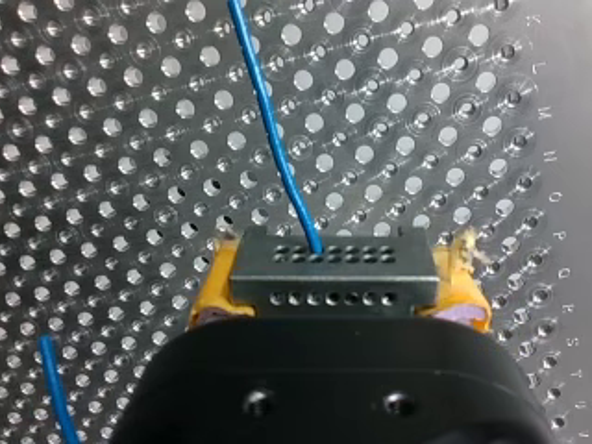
[request] At what distance from the camera does point (104,147) appear?
[reply] It's roughly 291 mm from the lens.
[request] How much further from the lens than point (91,219) is point (78,424)?
[reply] The gap is 58 mm.
[request] Is point (522,171) more remote from the camera than point (106,169)?
[reply] no
[request] Camera distance of point (509,276)?
[reply] Estimated at 271 mm.
[request] Are the camera and point (135,287) separated by more than 500 mm?
[reply] no
